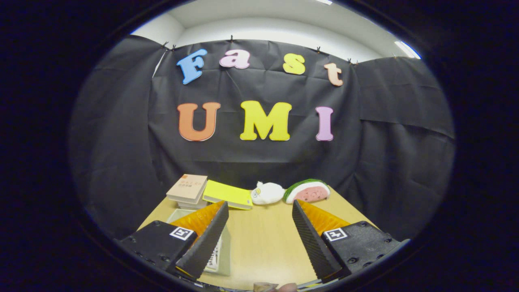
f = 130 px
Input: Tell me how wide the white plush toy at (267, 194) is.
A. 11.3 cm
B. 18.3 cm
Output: B
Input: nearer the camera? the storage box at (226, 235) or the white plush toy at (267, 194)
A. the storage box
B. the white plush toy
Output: A
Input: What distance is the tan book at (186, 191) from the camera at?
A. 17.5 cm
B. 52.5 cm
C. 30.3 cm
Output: B
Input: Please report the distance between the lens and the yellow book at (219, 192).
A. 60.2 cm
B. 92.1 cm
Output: A
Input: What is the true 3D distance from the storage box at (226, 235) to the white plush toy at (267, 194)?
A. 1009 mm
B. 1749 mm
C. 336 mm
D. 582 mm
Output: C
